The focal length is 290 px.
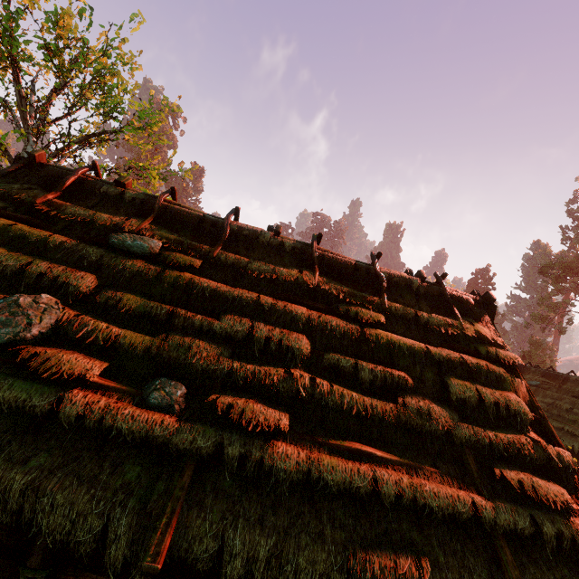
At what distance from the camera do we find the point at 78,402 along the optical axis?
3.47 metres

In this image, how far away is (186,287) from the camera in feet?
17.7

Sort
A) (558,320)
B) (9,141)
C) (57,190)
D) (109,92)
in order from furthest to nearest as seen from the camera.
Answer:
(9,141) → (558,320) → (109,92) → (57,190)

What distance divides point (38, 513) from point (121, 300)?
278 centimetres

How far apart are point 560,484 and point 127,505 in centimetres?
631

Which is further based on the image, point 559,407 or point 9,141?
point 9,141

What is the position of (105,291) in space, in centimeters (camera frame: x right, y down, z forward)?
(-309, 4, 485)

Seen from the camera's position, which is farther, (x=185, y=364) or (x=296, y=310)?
(x=296, y=310)

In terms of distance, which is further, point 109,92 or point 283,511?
point 109,92

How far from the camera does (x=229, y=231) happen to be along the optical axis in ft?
23.2

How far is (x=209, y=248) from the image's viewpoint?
6.38 m

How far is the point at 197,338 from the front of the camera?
4633 mm

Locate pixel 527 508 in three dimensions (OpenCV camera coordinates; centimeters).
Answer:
(331, 305, 402)

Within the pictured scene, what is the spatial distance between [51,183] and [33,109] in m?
8.95

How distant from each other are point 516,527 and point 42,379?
6.40 metres

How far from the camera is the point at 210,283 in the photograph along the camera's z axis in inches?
219

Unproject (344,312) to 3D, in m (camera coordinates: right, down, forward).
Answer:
(1.14, 0.48, 6.03)

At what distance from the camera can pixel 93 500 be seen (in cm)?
298

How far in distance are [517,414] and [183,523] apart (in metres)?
5.73

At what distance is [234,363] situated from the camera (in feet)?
14.7

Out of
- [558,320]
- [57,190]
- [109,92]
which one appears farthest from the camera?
[558,320]

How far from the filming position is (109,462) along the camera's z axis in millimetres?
3262

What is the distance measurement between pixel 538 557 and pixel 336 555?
111 inches
